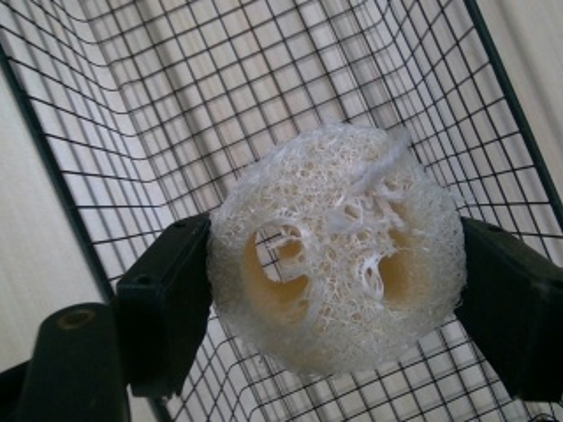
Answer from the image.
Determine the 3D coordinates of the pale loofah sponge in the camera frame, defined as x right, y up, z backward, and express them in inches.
(0.4, 0.0, -3.2)
